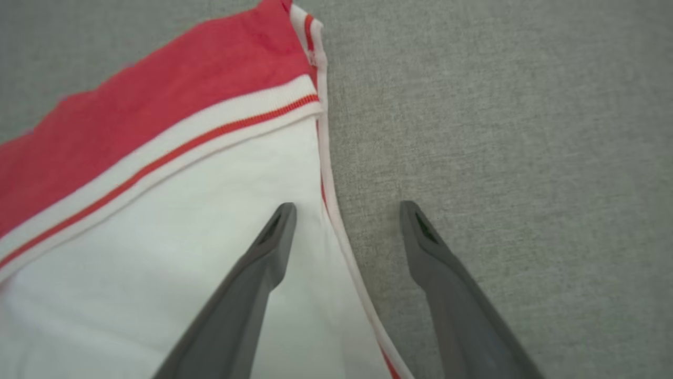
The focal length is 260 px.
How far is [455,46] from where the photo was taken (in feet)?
0.393

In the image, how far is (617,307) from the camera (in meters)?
0.096

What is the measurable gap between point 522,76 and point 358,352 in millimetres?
138

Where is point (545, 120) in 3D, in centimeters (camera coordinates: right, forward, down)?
(9.2, 11.0, -3.0)

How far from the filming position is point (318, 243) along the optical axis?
10.4 cm

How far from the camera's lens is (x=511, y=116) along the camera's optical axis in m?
0.111

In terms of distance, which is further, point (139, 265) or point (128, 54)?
point (128, 54)

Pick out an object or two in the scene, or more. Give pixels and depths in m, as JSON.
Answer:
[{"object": "garment", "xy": [157, 210], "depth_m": 0.113}]

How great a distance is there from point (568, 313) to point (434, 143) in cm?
8.4

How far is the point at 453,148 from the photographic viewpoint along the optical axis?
0.110 m

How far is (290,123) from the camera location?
110mm

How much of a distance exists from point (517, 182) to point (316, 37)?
10.8 centimetres

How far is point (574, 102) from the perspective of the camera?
112 millimetres

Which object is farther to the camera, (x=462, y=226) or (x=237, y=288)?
(x=462, y=226)

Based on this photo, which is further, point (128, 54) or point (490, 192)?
point (128, 54)

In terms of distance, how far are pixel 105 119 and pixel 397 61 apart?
0.138 m

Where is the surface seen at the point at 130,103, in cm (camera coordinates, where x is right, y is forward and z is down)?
(-9.5, 11.7, -3.9)

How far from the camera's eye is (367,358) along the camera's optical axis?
0.320ft
